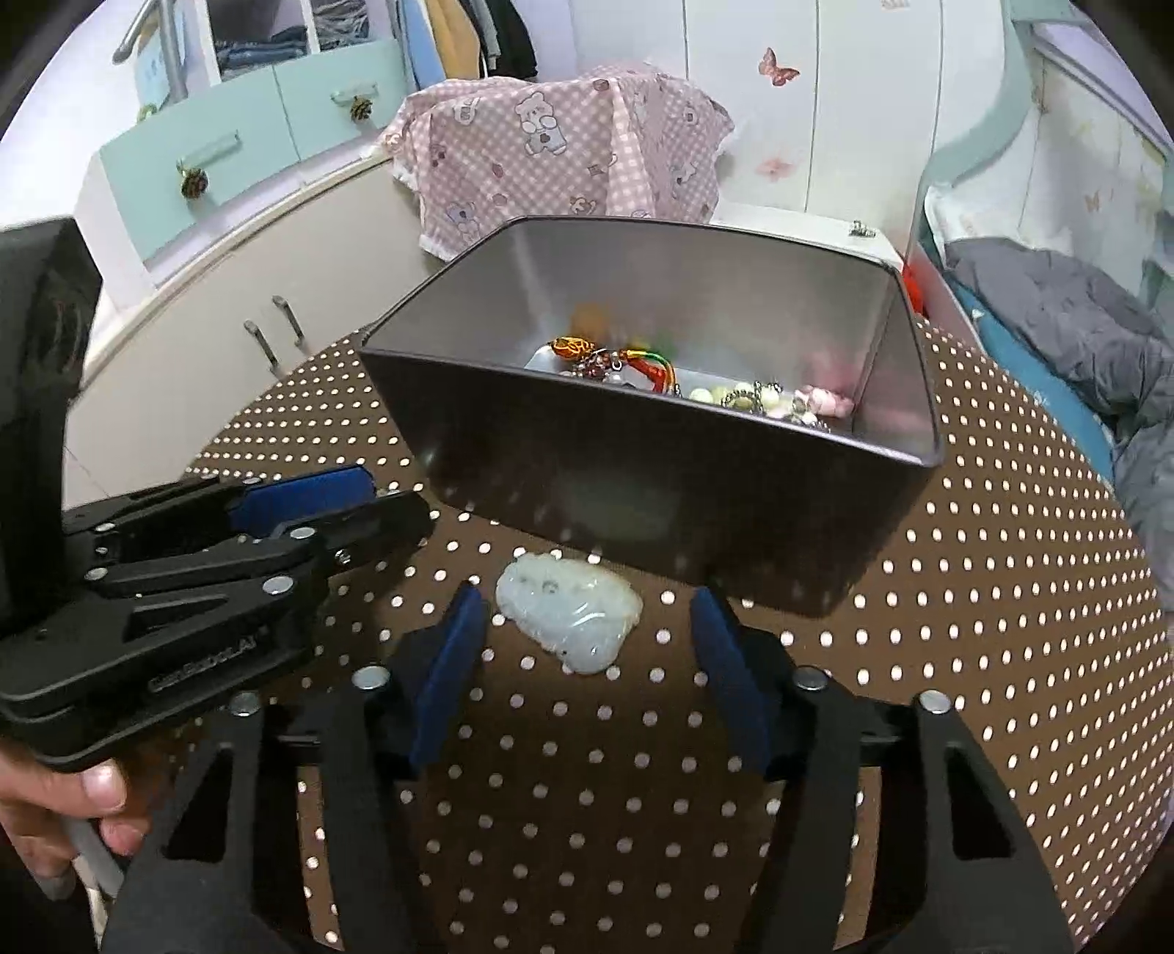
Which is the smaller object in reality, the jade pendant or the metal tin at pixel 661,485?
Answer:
The jade pendant.
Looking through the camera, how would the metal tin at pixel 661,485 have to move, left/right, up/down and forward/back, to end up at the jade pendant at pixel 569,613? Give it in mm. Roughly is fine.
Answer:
Left 21 mm, down 35 mm, forward 23 mm.
